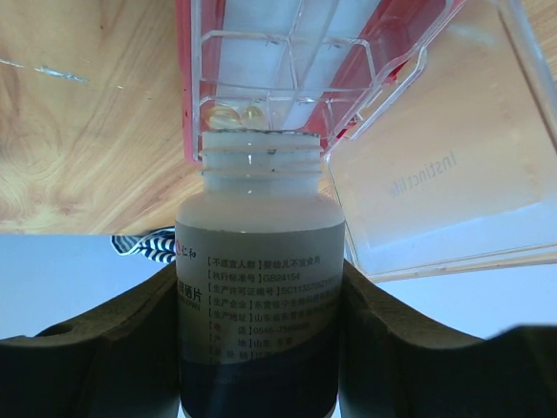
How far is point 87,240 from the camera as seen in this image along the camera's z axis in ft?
1.54

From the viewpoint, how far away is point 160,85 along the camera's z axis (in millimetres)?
137

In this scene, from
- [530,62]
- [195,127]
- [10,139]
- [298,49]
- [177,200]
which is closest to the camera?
[530,62]

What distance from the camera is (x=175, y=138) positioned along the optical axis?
183 mm

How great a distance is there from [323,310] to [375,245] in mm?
64

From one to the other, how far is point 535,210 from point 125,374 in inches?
3.75

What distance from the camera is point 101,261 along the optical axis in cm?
47.4

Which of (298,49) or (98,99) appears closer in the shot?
(298,49)

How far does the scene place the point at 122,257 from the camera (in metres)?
0.49

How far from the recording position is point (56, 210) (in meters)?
0.28

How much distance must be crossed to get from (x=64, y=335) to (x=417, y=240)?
10.6 centimetres

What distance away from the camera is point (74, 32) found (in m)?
0.11

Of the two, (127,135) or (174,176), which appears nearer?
(127,135)

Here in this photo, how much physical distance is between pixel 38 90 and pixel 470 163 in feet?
0.47

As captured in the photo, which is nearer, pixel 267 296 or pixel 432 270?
pixel 267 296

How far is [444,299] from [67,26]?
24.24 inches

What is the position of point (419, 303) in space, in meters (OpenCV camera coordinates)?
(0.238, 0.160, 0.622)

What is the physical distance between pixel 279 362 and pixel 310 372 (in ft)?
0.04

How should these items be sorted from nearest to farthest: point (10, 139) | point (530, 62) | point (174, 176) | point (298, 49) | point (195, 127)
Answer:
1. point (530, 62)
2. point (298, 49)
3. point (195, 127)
4. point (10, 139)
5. point (174, 176)

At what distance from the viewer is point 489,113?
0.09 metres

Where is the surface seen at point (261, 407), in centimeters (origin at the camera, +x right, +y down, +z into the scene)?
(-0.4, 5.1, 9.4)

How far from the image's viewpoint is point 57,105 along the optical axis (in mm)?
143

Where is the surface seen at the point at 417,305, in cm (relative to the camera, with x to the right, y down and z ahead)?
(23.5, 16.5, 62.7)
